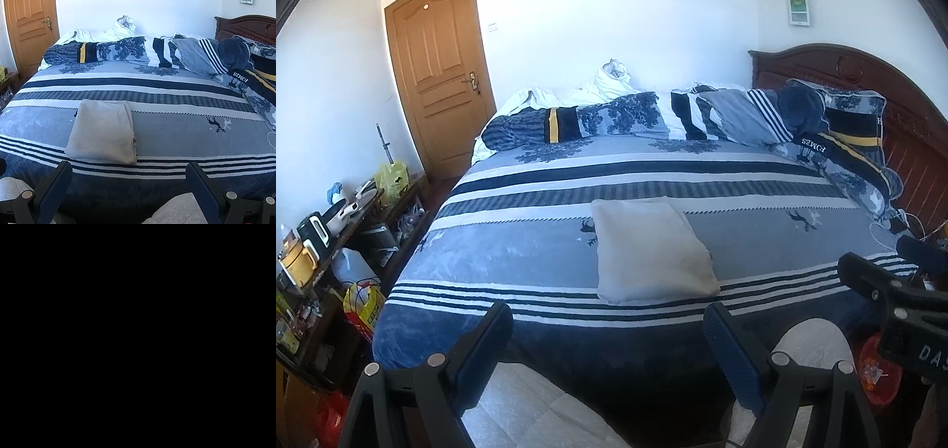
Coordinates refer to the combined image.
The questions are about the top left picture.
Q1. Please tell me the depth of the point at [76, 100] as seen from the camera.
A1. 75.6 centimetres or so.

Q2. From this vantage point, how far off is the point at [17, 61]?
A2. Estimated at 205.0 centimetres.

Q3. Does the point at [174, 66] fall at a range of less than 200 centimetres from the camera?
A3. Yes.

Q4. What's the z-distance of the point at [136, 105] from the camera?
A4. It's 73.1 centimetres away.

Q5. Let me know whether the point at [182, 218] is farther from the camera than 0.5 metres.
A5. No.

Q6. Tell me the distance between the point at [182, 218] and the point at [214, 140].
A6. About 38.2 centimetres apart.

